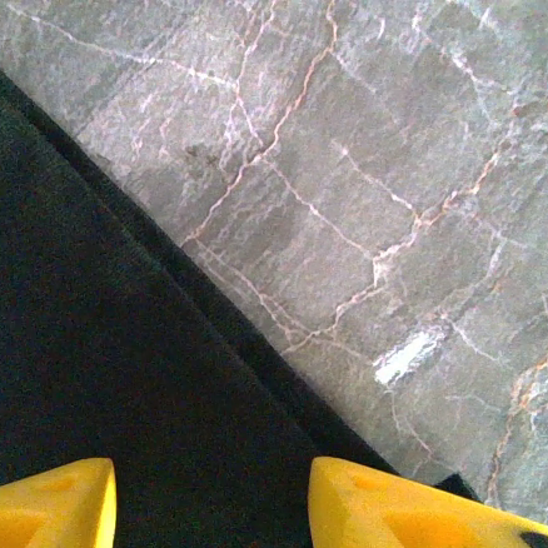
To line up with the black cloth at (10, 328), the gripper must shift left.
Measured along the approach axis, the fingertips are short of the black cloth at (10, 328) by 0.6 inches.
